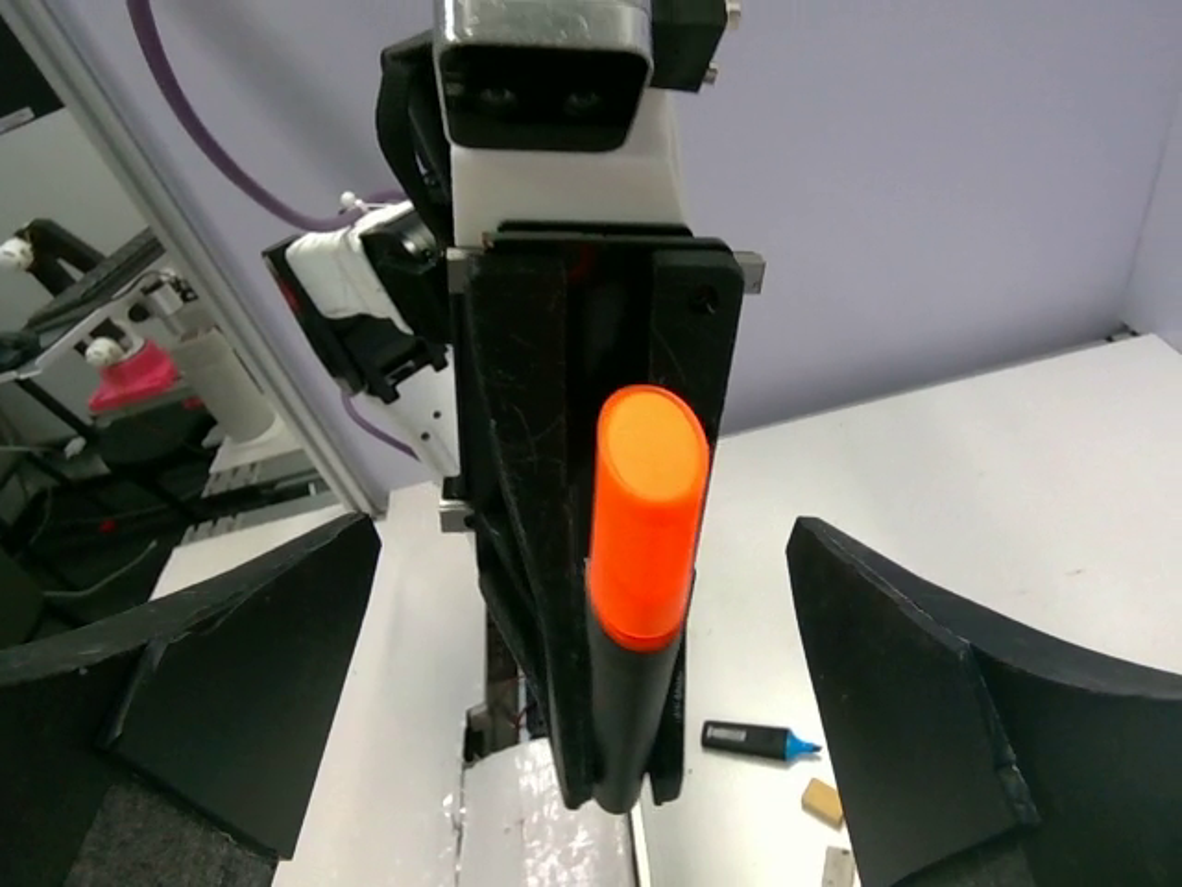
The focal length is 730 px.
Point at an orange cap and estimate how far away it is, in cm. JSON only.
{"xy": [651, 448], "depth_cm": 10.3}
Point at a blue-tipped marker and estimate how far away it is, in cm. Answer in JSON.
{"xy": [752, 740], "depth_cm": 61.1}
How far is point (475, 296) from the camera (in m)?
0.161
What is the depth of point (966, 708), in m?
0.075
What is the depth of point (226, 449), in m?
1.188
